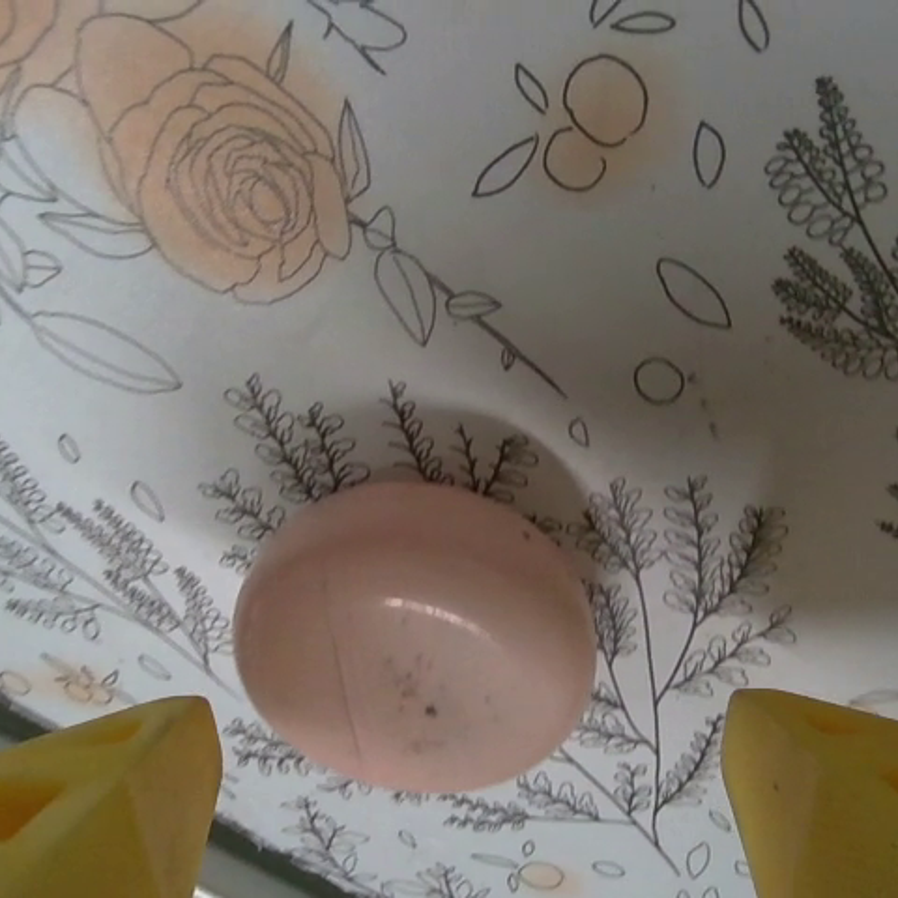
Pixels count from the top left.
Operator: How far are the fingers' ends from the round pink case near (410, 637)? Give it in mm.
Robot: 16
